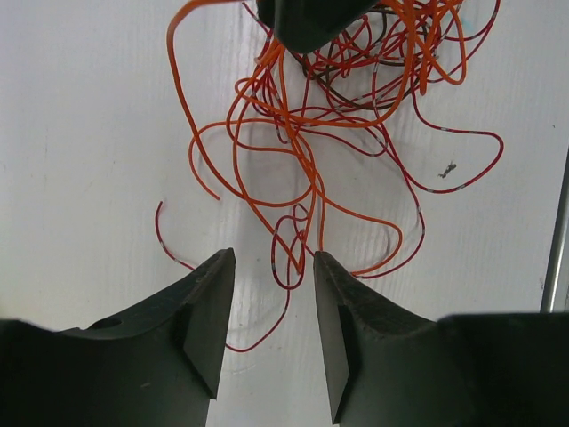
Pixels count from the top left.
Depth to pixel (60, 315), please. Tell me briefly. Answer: Depth: 21.7 centimetres.
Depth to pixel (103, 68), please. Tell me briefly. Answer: Depth: 20.3 centimetres.
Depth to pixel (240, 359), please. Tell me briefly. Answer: Depth: 21.9 centimetres.
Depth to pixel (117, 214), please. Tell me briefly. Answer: Depth: 21.1 centimetres.
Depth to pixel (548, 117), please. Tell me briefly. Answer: Depth: 20.4 centimetres.
